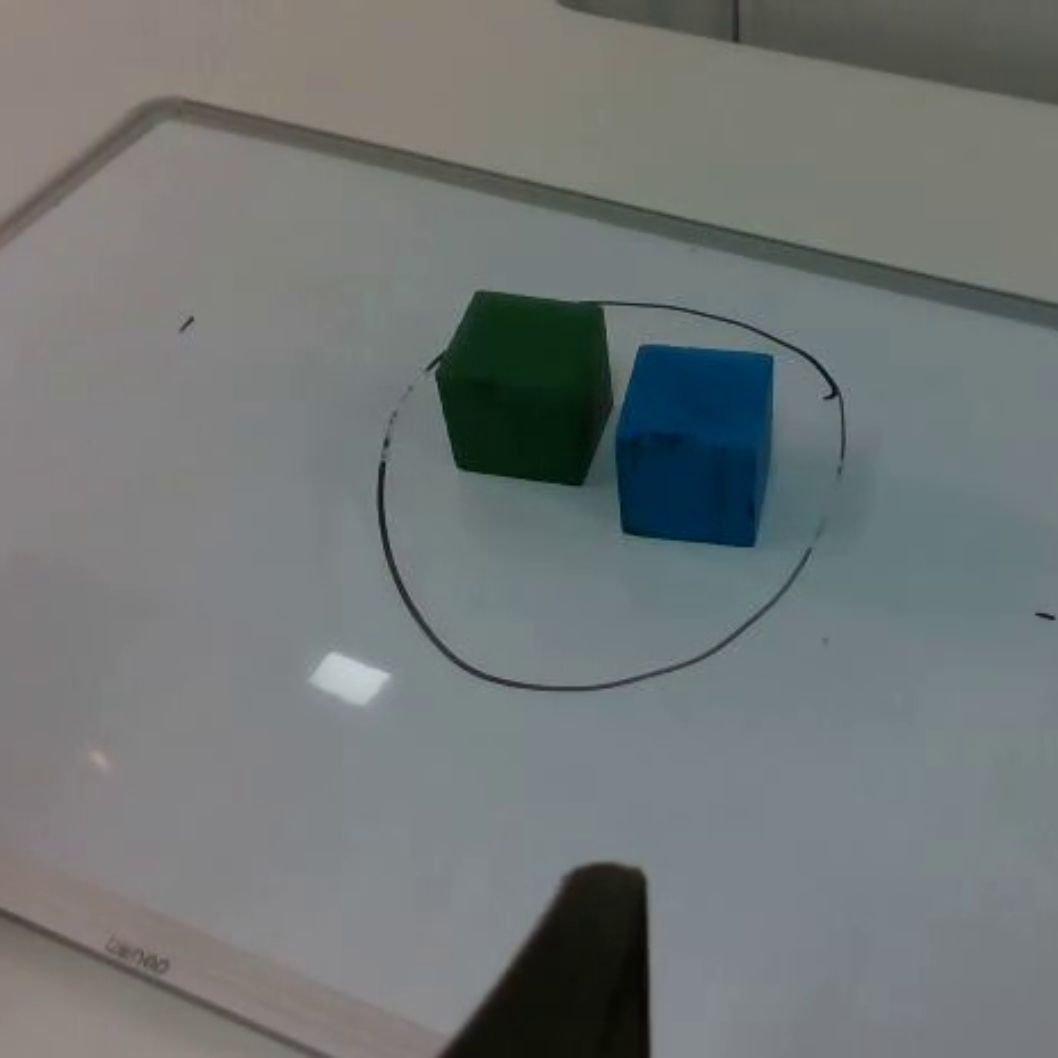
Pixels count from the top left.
> In a photo editor, should I drag the green cube near (527, 363) right or left to bring it horizontally closer to the solid blue cube near (694, 432)?
right
> To make the green cube near (527, 363)'s bounding box enclose the solid blue cube near (694, 432) as well, do you extend it on the right or left side?
right
